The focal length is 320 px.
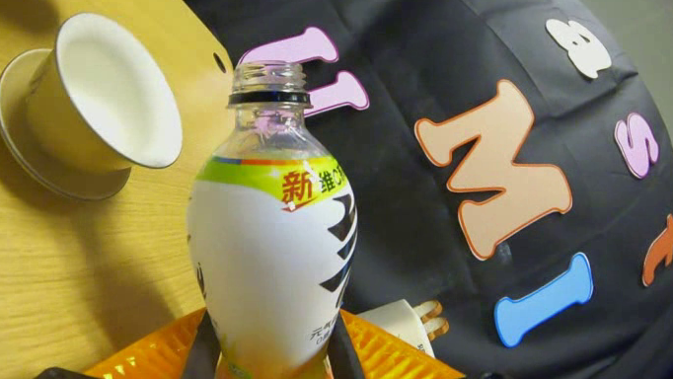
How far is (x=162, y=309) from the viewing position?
0.536 feet

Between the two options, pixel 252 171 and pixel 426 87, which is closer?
pixel 252 171

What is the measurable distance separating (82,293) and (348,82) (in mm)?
773

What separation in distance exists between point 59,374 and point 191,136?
0.358 meters

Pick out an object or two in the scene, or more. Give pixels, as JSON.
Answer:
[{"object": "white porcelain teacup", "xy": [100, 94]}]

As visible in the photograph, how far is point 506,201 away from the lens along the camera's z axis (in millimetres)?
716

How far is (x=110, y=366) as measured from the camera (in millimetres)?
70

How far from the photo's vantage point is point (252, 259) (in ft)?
0.282

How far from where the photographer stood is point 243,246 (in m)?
0.085

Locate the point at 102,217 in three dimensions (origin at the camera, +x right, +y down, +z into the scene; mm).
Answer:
(-137, 21, 148)

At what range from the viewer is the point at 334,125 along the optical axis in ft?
2.517

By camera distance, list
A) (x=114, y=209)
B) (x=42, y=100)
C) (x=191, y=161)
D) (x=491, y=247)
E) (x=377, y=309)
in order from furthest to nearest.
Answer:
(x=491, y=247), (x=377, y=309), (x=191, y=161), (x=114, y=209), (x=42, y=100)

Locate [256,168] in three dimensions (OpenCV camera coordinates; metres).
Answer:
(-0.023, -0.007, 0.087)

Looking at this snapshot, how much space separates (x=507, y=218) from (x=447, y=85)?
410 mm

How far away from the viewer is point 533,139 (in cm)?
72.4

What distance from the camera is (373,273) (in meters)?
0.728

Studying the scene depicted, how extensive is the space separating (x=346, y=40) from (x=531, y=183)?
648 mm

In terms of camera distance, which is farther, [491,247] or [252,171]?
[491,247]
